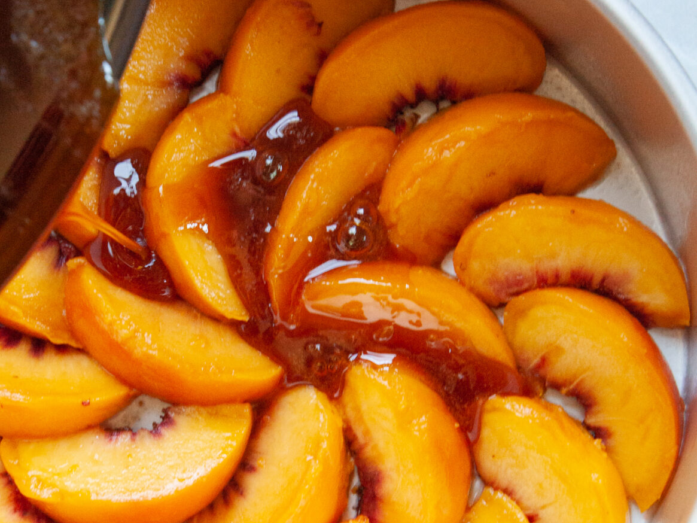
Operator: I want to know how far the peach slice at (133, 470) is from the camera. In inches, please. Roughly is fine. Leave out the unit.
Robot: 14
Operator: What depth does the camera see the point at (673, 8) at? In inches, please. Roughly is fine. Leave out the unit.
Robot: 15
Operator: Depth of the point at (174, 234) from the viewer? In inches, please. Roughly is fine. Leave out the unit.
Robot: 14
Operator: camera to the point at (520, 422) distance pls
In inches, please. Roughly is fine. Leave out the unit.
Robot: 14
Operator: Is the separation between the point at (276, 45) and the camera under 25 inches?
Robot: yes
